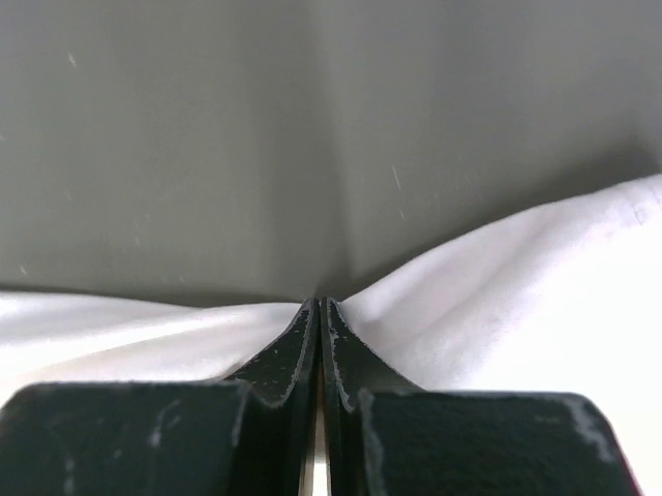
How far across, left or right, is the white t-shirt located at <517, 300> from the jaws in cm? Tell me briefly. About 6.8cm right, I think.
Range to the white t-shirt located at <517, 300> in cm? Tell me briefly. About 13.9cm from the camera.
